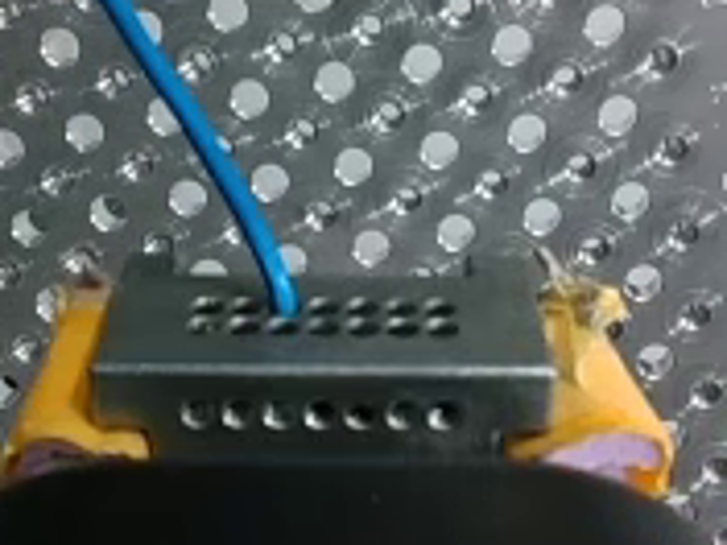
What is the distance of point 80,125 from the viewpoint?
303 millimetres

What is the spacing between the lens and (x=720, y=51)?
297 mm

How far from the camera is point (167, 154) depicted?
1.015 ft

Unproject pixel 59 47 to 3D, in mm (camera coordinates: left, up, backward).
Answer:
(72, 54, -294)

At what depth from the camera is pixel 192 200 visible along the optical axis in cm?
31.2

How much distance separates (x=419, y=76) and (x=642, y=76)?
0.175 feet

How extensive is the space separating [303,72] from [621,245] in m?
0.091

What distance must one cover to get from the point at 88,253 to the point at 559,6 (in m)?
0.131

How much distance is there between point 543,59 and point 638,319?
7.2 centimetres

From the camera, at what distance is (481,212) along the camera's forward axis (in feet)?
1.034

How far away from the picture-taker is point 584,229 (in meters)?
0.314

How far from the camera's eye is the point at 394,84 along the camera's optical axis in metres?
0.307

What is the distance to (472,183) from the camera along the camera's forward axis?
0.313 m

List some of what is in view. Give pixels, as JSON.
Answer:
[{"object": "grey multi-pin connector", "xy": [315, 357]}, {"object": "blue cable", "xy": [154, 39]}]

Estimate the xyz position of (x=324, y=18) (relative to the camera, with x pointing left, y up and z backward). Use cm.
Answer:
(1.0, 6.2, -30.3)
